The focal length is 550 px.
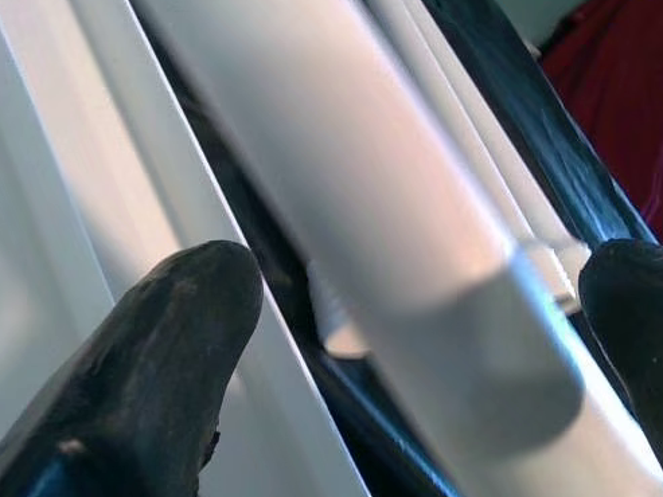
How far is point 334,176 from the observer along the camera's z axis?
10.5cm

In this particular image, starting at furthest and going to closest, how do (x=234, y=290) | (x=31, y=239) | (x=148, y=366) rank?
(x=31, y=239), (x=234, y=290), (x=148, y=366)

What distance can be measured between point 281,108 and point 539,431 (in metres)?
0.08

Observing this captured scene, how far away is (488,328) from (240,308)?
4.4 cm

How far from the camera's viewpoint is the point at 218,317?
0.08 m

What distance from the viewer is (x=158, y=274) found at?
0.260 feet

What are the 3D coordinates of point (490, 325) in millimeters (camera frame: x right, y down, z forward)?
(29, 14, 95)

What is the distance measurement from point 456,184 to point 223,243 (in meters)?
0.04

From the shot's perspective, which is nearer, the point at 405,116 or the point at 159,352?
the point at 159,352

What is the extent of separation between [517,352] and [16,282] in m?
0.14

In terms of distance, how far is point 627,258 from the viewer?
0.270 feet

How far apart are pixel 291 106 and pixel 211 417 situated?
2.33 inches

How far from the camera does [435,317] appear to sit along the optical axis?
0.10 meters

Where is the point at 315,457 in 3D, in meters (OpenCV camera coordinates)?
(-0.005, 0.065, 0.169)

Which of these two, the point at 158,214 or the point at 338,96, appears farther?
the point at 158,214

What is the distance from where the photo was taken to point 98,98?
8.04 inches

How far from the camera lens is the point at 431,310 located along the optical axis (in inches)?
3.85

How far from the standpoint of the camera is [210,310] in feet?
0.27

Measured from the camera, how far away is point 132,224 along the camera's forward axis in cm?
18.5

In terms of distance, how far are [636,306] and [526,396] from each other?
0.03 m

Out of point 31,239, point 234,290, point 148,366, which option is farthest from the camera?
point 31,239

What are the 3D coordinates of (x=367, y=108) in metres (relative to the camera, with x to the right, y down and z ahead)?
(0.007, -0.027, 0.104)

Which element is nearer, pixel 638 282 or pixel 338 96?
pixel 638 282
